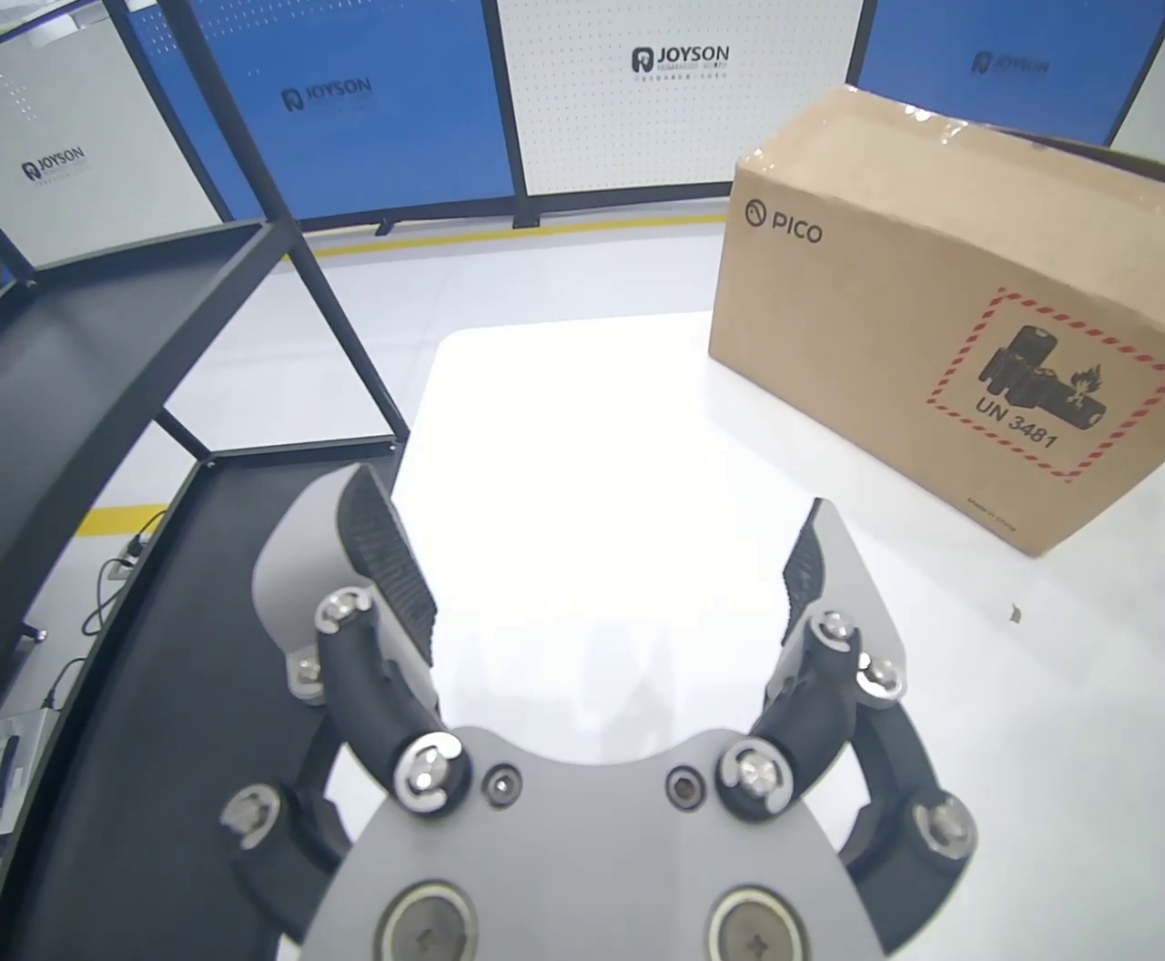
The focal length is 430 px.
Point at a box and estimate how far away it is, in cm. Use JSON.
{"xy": [952, 291], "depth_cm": 23.9}
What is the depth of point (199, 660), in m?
0.510
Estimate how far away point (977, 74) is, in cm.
163.2
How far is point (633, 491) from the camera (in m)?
0.337
